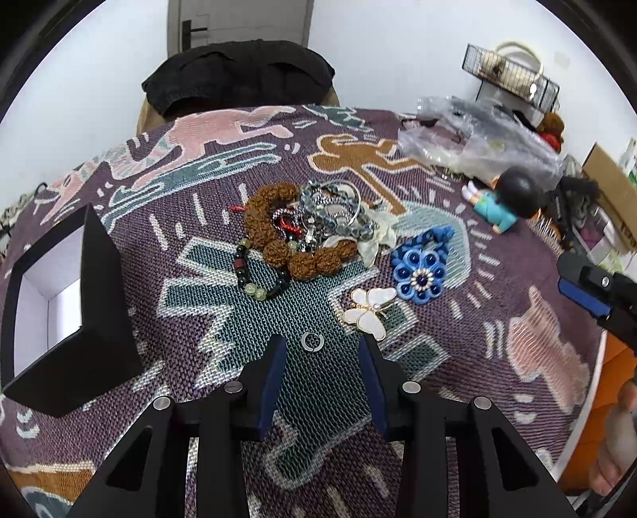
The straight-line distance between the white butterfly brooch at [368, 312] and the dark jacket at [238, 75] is 0.595 metres.
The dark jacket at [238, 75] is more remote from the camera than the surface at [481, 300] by 0.232 metres.
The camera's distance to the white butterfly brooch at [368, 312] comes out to 0.150 metres.
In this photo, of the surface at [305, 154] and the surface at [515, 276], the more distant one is the surface at [305, 154].
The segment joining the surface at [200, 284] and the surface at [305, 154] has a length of 0.205 metres.
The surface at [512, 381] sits 0.131 metres from the camera.
